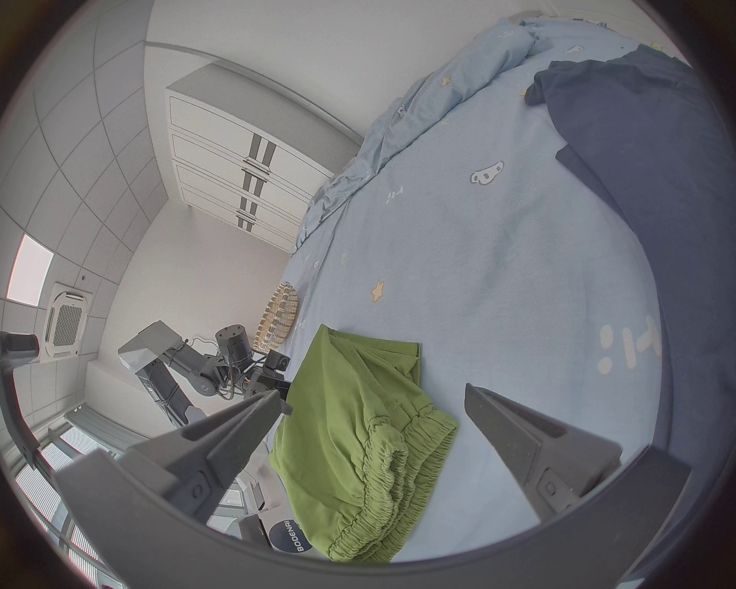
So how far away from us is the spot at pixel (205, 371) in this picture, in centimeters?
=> 29.6
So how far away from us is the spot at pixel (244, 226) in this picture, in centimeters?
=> 217.2
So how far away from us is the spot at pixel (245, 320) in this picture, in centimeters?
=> 288.8
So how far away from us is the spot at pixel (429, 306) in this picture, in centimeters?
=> 22.3
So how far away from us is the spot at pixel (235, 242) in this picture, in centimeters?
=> 247.9
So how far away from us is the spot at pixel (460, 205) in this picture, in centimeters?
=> 24.2
